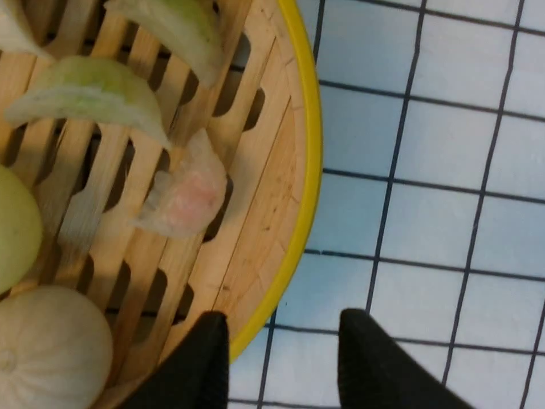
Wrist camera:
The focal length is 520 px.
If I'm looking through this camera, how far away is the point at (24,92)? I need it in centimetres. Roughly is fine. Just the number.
20
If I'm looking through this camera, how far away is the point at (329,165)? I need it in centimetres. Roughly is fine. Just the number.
25
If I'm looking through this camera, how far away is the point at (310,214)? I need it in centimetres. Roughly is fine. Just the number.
19
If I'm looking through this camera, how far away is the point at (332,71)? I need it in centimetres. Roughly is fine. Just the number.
25
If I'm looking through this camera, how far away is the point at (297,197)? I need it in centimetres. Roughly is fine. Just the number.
20
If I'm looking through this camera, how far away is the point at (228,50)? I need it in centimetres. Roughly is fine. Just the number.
22
